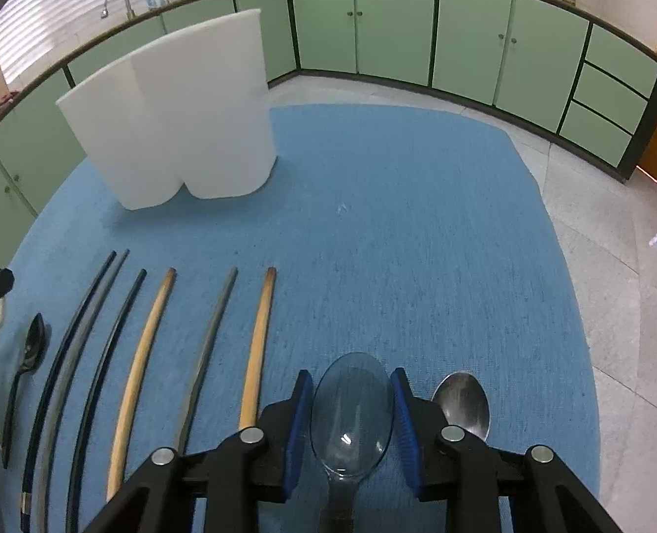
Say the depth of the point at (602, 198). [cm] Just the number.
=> 91.1
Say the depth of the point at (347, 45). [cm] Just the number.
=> 148.6
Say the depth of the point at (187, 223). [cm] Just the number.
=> 19.5
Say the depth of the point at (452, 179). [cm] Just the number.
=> 19.7
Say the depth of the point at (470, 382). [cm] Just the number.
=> 10.8
